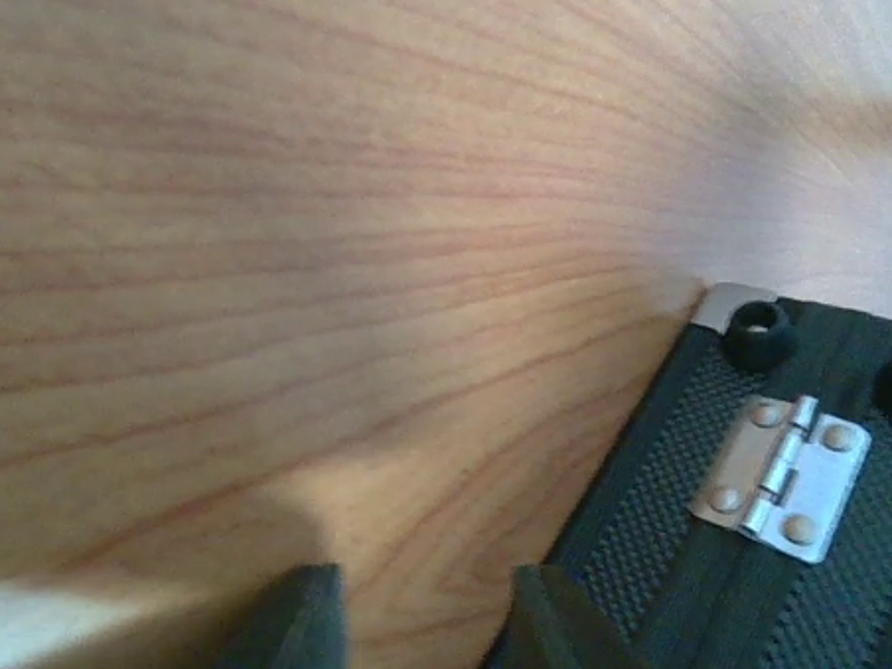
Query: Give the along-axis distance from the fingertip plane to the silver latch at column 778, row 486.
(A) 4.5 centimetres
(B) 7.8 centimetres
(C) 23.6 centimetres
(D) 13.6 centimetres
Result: A
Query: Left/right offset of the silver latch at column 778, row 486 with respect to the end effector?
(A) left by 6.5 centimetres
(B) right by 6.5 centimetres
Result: B
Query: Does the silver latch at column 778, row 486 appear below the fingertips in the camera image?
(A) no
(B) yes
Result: A
